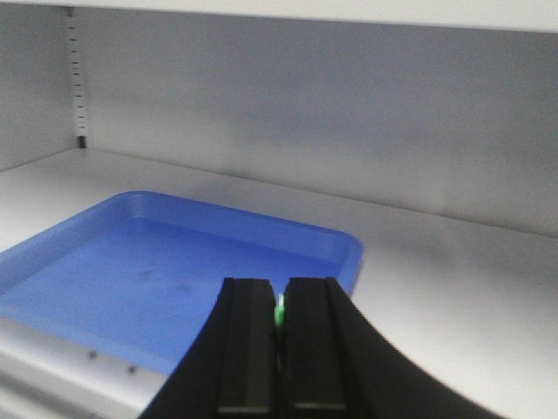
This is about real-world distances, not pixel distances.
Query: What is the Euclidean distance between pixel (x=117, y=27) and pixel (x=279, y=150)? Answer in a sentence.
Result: It's about 34.1 centimeters.
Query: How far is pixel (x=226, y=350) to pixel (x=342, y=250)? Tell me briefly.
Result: Approximately 40.3 centimeters.
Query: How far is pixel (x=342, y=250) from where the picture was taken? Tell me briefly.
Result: Roughly 47.7 centimeters.
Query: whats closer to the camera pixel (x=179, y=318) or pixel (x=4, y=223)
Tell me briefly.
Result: Pixel (x=179, y=318), it seems.
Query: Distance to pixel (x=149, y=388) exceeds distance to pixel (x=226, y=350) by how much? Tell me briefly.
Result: Around 23.5 centimeters deeper.
